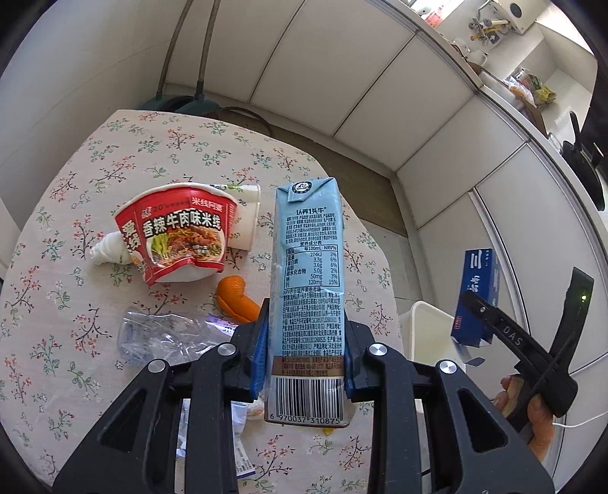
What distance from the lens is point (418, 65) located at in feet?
2.07

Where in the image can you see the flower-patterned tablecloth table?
(76, 182)

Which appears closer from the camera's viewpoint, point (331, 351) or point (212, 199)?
point (331, 351)

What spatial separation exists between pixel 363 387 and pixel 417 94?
1.08 meters

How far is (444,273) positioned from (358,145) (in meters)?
0.68

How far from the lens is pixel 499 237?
0.57 metres

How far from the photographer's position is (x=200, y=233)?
8.22 inches

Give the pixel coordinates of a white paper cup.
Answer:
[247, 217]

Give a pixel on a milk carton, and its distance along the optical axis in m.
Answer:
(308, 281), 0.096 m

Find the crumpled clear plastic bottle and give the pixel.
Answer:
(167, 334)

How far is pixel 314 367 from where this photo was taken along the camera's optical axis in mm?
80

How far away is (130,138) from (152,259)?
0.27 meters

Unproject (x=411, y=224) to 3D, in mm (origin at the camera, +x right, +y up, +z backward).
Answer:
(507, 114, -1017)

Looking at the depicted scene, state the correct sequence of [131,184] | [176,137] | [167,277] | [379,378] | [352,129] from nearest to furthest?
[379,378] < [167,277] < [131,184] < [176,137] < [352,129]

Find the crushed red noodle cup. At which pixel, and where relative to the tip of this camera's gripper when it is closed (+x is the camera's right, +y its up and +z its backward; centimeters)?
(179, 236), offset (-11.7, 4.6, -6.9)

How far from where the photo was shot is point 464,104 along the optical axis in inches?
28.76

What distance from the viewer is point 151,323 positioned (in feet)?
0.59

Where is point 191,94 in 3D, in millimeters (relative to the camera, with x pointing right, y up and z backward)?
(-469, 641, -742)

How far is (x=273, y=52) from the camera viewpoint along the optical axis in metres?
0.63

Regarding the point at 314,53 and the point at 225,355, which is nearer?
the point at 225,355

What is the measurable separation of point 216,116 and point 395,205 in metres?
0.91

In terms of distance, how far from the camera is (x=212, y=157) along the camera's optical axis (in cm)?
33.7

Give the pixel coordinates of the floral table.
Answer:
(68, 213)
